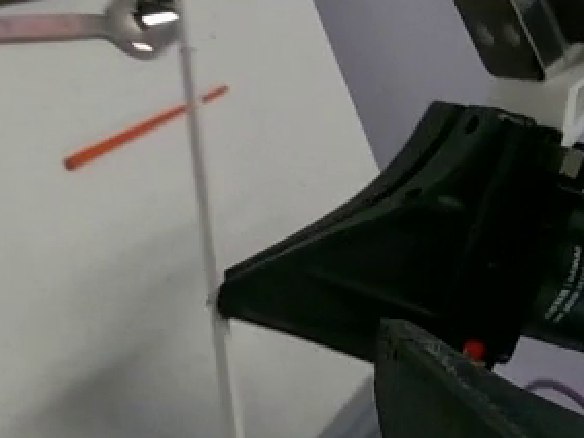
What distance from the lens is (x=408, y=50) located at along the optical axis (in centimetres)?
81.2

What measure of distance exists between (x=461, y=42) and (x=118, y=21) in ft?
1.283

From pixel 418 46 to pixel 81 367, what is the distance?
51.4cm

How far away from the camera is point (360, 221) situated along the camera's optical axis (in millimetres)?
294

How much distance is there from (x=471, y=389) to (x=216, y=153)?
47.5 centimetres

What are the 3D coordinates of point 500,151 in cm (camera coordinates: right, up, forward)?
(7.1, 2.3, 29.3)

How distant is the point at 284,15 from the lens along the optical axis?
0.715 m

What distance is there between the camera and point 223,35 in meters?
0.622

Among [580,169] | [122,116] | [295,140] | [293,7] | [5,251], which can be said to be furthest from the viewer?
[293,7]

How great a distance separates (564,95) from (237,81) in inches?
13.92

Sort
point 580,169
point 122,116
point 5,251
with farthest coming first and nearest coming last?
point 122,116 > point 5,251 > point 580,169

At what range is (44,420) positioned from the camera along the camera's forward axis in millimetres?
387

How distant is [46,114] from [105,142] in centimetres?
4.6

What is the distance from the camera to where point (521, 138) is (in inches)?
11.48

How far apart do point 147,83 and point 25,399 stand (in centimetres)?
23.4

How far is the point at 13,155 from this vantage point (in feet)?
1.364

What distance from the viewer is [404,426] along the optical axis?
132 mm

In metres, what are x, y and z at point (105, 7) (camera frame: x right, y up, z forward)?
(-0.120, 0.136, 0.511)

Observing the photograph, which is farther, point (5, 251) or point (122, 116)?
point (122, 116)

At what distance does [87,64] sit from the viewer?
1.584 ft

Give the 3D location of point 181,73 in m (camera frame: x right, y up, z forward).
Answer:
(-0.078, 0.102, 0.563)

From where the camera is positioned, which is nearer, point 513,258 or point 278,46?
point 513,258

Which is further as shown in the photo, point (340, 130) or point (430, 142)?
point (340, 130)
